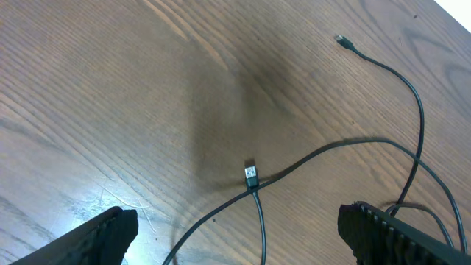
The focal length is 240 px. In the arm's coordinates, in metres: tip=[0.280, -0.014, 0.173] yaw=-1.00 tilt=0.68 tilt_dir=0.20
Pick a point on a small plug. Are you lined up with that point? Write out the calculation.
Small plug: at (346, 43)
Where the gripper would land if lowered straight down: (191, 188)
Offset right in the picture ≈ 0.218 m
Offset up in the picture ≈ 0.208 m
Picture right, in the arm's axes = (cos(yaw), sin(yaw)) = (cos(-1.00), sin(-1.00)) = (0.540, -0.841)
Picture up, in the arm's axes = (-sin(yaw), cos(yaw)) = (0.841, 0.540)
Move = offset right × picture right + offset up × picture up = 0.218 × (0.540, -0.841) + 0.208 × (0.841, 0.540) = (0.293, -0.071) m
Target = tip + move = (0.280, -0.014) + (0.293, -0.071) = (0.573, -0.085) m
Distance to move = √(0.293² + (-0.071)²) = 0.301 m
Lined up (within 0.02 m)? 0.301 ≥ 0.02, so no
